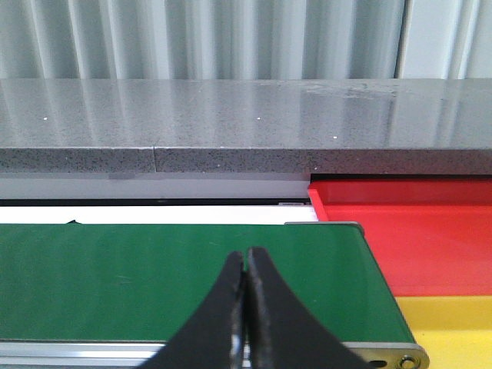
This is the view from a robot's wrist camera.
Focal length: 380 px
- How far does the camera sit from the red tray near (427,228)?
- 49.2 centimetres
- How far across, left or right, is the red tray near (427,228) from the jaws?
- Right by 23.7 centimetres
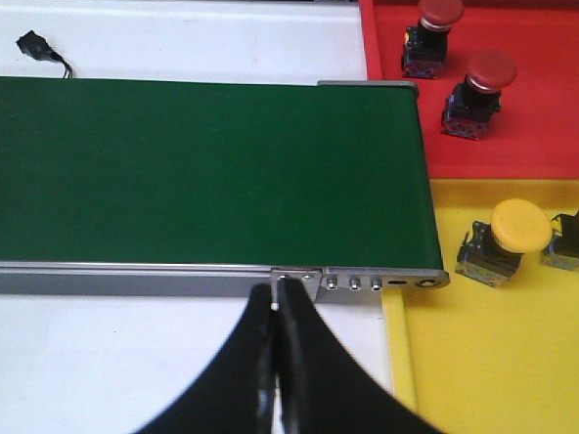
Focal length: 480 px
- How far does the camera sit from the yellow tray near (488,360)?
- 33.7 centimetres
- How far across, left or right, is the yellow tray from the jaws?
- Right by 14.7 centimetres
